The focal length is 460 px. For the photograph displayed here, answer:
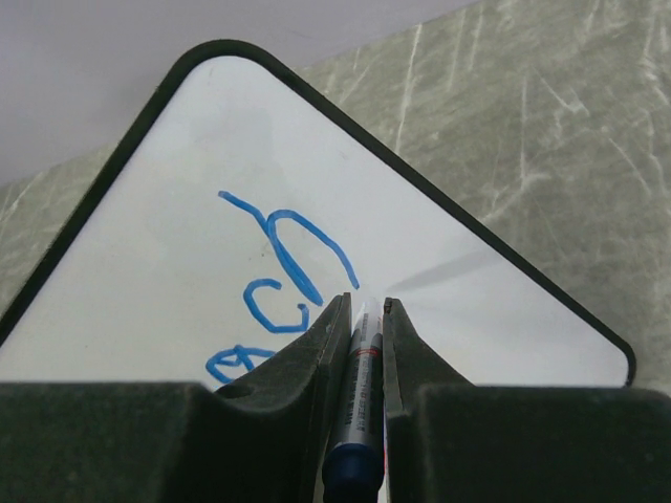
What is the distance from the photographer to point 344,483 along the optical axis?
0.072 m

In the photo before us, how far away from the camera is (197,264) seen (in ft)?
0.646

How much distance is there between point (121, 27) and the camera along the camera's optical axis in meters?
0.469

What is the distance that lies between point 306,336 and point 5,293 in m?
0.710

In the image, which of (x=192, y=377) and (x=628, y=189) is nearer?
(x=192, y=377)

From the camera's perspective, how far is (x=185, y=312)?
199 mm

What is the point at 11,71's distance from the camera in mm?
528

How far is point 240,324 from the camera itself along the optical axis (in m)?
0.202

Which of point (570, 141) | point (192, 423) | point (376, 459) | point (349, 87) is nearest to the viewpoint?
point (192, 423)

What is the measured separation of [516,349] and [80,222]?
0.210m

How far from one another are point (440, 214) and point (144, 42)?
41.8cm

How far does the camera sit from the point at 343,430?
0.080 m

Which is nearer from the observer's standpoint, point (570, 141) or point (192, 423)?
point (192, 423)

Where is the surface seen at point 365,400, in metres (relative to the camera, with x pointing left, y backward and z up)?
(-0.006, -0.089, -0.029)

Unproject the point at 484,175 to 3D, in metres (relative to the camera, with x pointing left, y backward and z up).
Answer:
(-0.126, -0.372, 0.064)

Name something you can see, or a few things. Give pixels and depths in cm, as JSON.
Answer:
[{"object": "blue marker", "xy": [363, 362], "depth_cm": 10.7}]

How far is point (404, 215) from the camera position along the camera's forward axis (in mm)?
204

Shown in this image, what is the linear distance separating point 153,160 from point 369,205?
3.48 inches
